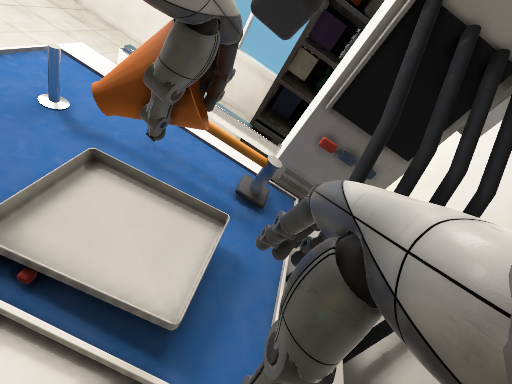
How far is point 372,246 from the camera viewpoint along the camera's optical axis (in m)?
0.072

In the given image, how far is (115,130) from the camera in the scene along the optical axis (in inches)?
23.29

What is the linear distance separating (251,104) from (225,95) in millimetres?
362

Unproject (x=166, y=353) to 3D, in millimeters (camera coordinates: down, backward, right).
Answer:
(232, -349, -128)

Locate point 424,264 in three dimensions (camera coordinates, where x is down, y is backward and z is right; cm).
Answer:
(1.7, -5.6, 3.9)

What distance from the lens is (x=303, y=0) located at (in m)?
0.068

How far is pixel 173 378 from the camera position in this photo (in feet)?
1.096

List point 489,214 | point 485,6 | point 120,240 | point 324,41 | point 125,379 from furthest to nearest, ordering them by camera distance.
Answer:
point 324,41
point 489,214
point 485,6
point 120,240
point 125,379

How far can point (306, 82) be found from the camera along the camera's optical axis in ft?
8.157

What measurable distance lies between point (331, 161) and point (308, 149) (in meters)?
0.078

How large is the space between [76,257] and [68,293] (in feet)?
0.160

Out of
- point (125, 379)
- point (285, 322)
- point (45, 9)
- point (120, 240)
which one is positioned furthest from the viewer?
point (45, 9)

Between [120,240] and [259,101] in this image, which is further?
[259,101]

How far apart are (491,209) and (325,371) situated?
1243 mm

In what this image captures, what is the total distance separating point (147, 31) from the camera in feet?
9.743

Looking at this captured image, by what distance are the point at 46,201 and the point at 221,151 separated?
44.6 cm

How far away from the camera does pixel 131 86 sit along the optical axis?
0.208 meters

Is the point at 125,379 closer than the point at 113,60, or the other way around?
the point at 125,379

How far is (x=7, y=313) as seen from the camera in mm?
292

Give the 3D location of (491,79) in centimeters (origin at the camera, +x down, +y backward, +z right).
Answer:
(-22.5, -48.7, 47.2)

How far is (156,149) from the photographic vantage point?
619 millimetres

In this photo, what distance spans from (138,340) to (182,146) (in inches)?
18.83

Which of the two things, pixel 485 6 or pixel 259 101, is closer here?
pixel 485 6
